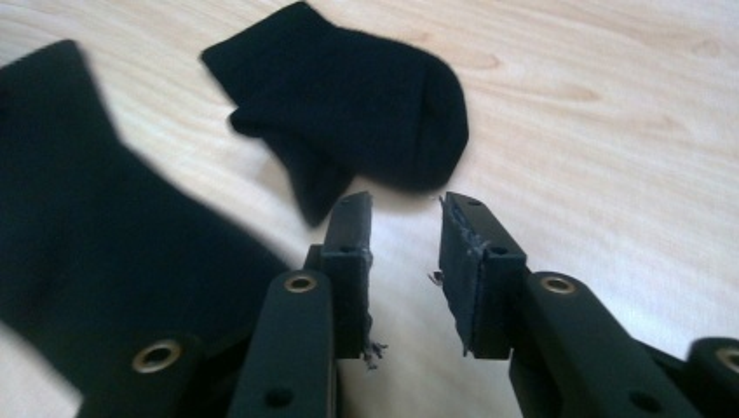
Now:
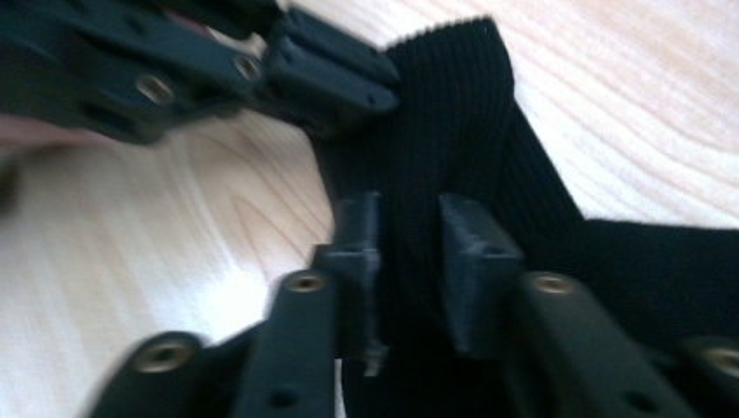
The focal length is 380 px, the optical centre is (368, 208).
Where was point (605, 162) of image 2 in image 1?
[163, 127]
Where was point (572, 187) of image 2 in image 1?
[140, 146]
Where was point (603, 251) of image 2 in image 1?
[139, 175]
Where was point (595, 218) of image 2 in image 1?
[147, 160]
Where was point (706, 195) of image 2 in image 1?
[216, 133]
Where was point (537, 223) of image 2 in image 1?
[107, 171]
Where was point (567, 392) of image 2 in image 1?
on the gripper
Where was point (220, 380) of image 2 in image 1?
on the gripper
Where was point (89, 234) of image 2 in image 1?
out of view
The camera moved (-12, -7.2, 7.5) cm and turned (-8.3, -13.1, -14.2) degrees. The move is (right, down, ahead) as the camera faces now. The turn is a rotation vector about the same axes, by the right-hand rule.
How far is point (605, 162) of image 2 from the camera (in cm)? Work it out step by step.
In image 1: (163, 127)
Lens distortion: small
With the camera's turn undone = (163, 127) rotated by (8.3, 13.1, 14.2) degrees = (288, 41)
Disparity in x = 288 − 605 = -317 px
Pixels from centre = 288 − 368 = -80 px
Depth = (focal length × move right − pixels from centre × move ahead) ÷ disparity = (380 × (-12) − (-80) × 7.5) ÷ (-317) = (-4560 − (-600)) ÷ (-317) = -3960 ÷ (-317) = 12.5 cm
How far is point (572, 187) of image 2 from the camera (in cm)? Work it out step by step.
In image 1: (140, 146)
Lens distortion: small
With the camera's turn undone = (140, 146) rotated by (8.3, 13.1, 14.2) degrees = (265, 55)
Disparity in x = 265 − 572 = -307 px
Pixels from centre = 265 − 368 = -103 px
Depth = (focal length × move right − pixels from centre × move ahead) ÷ disparity = (380 × (-12) − (-103) × 7.5) ÷ (-307) = (-4560 − (-772.5)) ÷ (-307) = -3787.5 ÷ (-307) = 12.3 cm
